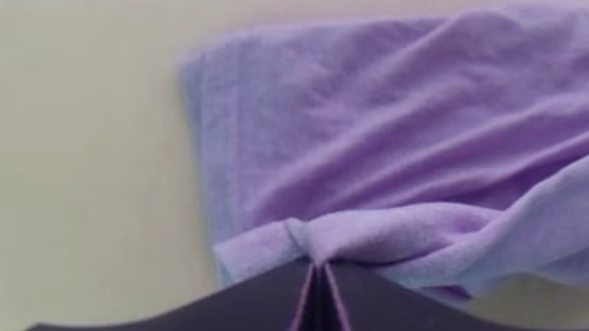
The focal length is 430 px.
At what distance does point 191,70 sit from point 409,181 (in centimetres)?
13.9

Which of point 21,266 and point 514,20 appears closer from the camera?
point 21,266

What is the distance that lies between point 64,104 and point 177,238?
10.9 cm

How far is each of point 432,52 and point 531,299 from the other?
0.546ft

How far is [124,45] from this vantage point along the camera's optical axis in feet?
0.816

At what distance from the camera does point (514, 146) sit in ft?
0.784

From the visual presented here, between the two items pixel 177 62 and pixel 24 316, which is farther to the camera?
pixel 177 62

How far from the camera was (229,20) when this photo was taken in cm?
26.0

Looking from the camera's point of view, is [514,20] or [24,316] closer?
[24,316]

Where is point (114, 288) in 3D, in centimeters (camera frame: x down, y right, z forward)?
(6.6, -9.6, 21.0)

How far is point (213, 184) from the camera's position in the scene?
226 millimetres

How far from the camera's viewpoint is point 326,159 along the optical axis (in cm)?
22.4

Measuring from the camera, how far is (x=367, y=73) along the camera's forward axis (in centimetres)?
24.5

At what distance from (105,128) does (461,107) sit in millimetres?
210

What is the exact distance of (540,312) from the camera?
8.95 inches

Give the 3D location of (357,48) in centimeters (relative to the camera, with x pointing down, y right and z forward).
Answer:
(-6.9, 3.7, 24.7)

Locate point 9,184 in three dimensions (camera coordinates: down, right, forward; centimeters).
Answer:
(1.3, -17.0, 21.8)

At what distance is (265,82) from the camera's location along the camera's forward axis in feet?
0.773

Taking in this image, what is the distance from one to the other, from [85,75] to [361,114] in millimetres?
168

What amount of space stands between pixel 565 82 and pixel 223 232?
24.9 centimetres

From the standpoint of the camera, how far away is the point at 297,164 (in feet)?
0.736
